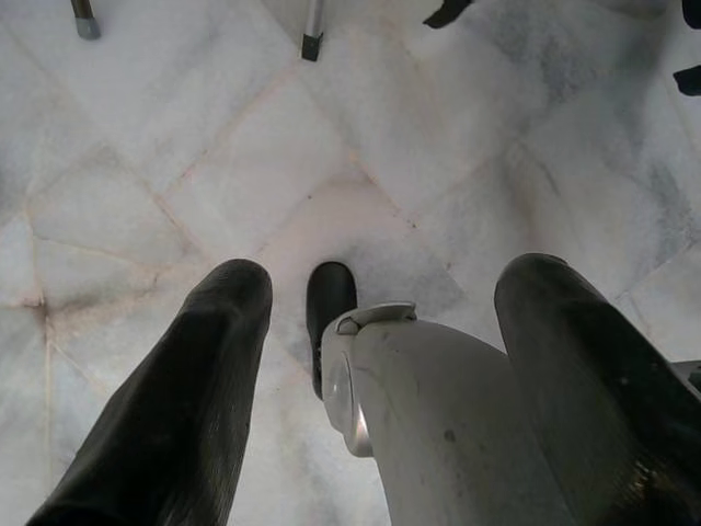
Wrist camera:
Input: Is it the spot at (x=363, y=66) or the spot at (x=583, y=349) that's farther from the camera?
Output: spot at (x=363, y=66)
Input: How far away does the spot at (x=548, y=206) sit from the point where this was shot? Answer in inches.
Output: 25.8
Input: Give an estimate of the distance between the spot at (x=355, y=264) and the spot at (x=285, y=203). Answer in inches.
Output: 5.2
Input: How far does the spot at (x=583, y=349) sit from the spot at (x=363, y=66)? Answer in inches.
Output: 24.9
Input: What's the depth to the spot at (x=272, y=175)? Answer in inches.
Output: 24.8
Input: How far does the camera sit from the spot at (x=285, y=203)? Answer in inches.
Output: 24.9
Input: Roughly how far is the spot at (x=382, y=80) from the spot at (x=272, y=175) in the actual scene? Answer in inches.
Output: 8.1
